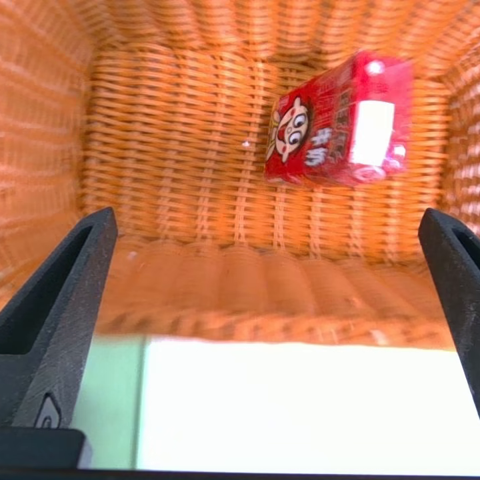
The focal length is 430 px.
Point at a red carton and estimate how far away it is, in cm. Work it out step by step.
Pixel: (339, 121)
Edge pixels: (335, 184), (342, 64)
Apparent size = sqrt((342 - 335)**2 + (184 - 64)**2) = 120 px
Physical size ~ 5.3 cm
Distance = focal length * physical size / apparent size = 430 * 5.3 / 120 = 19.0 cm
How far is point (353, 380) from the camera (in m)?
0.287
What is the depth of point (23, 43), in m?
0.219
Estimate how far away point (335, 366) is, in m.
0.286
